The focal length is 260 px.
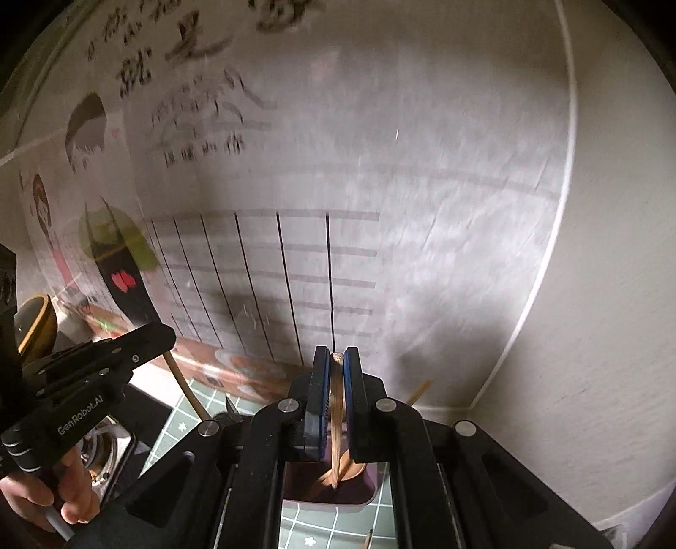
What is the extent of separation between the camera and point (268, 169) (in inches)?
6.86

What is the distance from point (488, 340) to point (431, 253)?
0.379ft

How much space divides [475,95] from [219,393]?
1.632 ft

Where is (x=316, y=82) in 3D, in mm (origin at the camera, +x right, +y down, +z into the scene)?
(-14, -132, 130)

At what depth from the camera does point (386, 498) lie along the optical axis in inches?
9.73

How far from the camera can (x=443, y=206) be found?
0.163 m

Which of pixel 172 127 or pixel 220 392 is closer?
pixel 172 127

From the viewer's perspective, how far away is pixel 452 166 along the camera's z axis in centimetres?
14.6

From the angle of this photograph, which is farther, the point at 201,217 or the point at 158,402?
the point at 158,402

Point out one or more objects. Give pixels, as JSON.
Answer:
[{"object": "wooden spoon handle", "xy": [336, 422]}, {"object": "black-and-gold utensil", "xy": [36, 325]}, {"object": "green checked mat", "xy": [321, 528]}, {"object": "purple holder", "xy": [330, 494]}]

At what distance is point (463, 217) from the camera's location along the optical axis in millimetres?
164

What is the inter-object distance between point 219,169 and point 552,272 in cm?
27.9

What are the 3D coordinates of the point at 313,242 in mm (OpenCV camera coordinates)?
(-19, -35, 203)

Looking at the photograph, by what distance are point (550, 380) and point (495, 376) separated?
0.112 m

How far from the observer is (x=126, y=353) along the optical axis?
0.362 ft

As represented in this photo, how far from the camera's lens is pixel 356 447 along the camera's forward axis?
0.219ft

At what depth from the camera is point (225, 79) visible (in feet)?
0.439

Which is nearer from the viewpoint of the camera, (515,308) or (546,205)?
(546,205)
